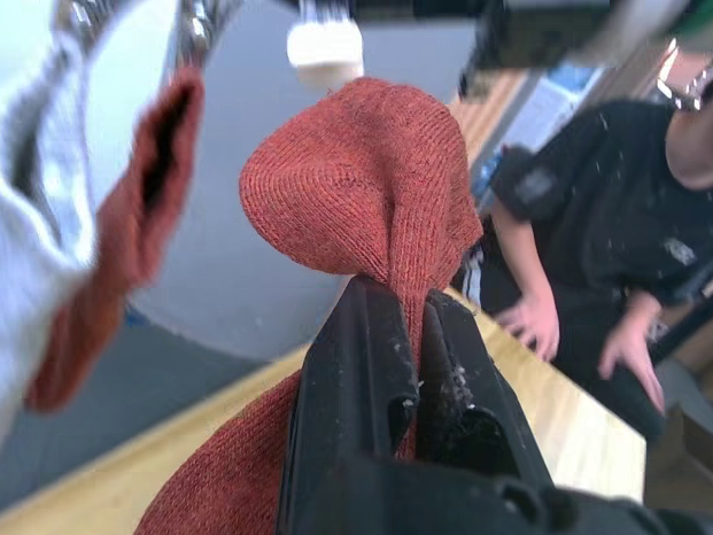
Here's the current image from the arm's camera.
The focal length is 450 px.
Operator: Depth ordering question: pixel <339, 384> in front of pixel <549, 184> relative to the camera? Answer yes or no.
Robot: yes
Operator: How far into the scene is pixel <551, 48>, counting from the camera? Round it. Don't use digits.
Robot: fifteen centimetres
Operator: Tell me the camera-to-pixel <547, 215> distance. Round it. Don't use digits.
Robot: eighty-eight centimetres
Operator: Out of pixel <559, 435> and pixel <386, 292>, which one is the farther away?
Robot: pixel <559, 435>
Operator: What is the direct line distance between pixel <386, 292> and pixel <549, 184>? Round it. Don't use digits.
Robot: eighty-eight centimetres
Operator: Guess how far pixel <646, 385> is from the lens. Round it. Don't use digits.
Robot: ninety-two centimetres
